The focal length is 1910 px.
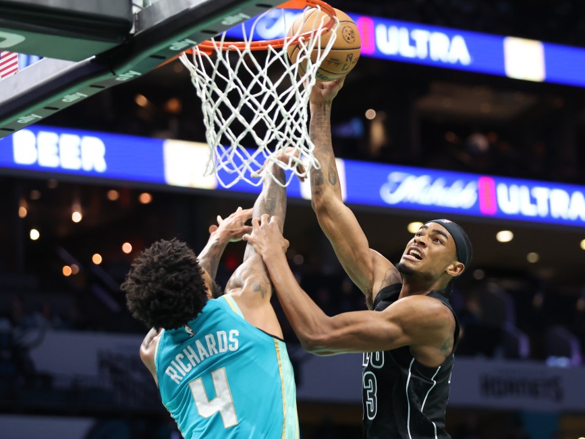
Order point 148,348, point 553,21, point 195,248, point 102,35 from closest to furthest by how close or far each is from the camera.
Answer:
point 102,35 → point 148,348 → point 195,248 → point 553,21

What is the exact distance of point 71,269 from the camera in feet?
91.9

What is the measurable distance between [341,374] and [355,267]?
58.7 ft

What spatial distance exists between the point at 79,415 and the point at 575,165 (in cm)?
1138

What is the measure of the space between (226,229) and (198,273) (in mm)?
1484

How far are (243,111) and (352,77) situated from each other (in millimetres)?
11224

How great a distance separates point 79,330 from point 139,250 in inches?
345

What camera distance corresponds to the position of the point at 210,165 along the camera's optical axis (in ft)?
25.1

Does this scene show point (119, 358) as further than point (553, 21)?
No

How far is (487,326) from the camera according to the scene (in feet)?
90.1

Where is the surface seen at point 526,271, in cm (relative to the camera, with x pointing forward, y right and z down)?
(3916, 480, 106)

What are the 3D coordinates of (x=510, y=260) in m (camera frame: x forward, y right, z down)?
(37.57, 4.29, 0.80)

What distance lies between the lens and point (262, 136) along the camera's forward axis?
80.3ft

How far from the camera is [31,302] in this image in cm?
2366

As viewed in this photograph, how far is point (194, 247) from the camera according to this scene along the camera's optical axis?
27.7m

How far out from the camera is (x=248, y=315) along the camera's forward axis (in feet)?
21.5

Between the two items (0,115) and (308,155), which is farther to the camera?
(308,155)

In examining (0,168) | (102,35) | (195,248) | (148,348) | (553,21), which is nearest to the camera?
(102,35)

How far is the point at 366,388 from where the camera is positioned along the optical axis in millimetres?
7268

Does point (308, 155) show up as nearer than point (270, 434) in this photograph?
No

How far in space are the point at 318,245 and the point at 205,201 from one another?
113 inches

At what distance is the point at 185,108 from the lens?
109 feet

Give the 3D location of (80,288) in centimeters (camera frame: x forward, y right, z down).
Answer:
(2554, -283, 91)
